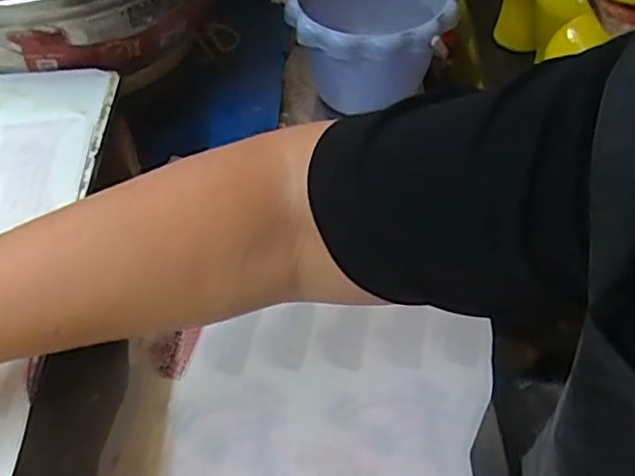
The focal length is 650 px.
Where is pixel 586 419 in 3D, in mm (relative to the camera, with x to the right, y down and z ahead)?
(103, 69, 254)

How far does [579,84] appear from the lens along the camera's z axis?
0.250m

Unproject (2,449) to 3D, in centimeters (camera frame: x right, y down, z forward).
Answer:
(-16.0, 10.7, 32.1)

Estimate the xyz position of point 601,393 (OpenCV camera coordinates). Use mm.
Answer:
(103, 57, 242)

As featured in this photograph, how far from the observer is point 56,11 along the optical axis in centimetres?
47.6

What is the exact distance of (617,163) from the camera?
22.4 cm

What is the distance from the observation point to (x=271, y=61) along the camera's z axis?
748mm

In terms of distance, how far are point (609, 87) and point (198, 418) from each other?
1.144 feet

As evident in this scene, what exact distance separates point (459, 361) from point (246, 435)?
0.535 ft

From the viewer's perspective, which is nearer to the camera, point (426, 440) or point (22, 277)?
point (22, 277)

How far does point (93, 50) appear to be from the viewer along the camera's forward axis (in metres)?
0.509

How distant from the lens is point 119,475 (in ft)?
1.453

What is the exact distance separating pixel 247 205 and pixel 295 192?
24 millimetres

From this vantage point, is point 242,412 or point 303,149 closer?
point 303,149

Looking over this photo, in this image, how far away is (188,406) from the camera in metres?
0.471

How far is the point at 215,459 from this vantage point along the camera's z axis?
44.3cm

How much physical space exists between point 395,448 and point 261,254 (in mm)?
209

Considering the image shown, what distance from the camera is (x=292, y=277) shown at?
321 mm

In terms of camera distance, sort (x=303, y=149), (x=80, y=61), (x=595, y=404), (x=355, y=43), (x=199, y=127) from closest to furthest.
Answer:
(x=595, y=404) < (x=303, y=149) < (x=80, y=61) < (x=355, y=43) < (x=199, y=127)

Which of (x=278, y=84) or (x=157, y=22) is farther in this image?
(x=278, y=84)

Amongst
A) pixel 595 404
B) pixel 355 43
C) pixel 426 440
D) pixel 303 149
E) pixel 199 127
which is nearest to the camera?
pixel 595 404

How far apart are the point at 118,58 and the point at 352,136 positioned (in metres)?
0.307

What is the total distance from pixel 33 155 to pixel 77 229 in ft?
0.649
